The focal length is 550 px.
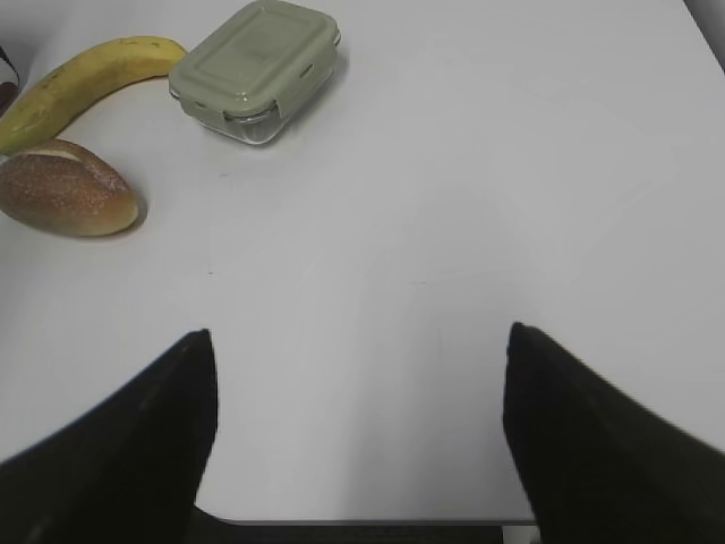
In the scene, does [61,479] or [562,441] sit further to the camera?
[562,441]

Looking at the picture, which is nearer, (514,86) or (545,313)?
(545,313)

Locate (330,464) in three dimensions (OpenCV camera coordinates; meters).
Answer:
(-0.020, 0.125, 0.327)

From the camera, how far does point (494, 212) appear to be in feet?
1.391

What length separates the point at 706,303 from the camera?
36.7 cm

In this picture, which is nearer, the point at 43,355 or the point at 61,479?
the point at 61,479

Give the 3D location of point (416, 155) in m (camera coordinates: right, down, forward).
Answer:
(0.043, -0.080, 0.466)

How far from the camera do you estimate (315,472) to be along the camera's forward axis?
32.5 cm

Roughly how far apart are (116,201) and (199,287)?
0.295 feet

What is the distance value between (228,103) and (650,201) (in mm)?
329

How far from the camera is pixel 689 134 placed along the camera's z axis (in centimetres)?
45.3

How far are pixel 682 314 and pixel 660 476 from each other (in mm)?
341

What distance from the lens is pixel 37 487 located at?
0.218 feet

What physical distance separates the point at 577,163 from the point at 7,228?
1.509ft

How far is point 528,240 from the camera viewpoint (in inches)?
16.00

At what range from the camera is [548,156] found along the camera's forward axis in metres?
0.452

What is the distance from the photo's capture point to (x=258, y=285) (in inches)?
15.86

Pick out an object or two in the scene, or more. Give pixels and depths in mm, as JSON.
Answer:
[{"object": "lunch box", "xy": [256, 68], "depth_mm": 451}]
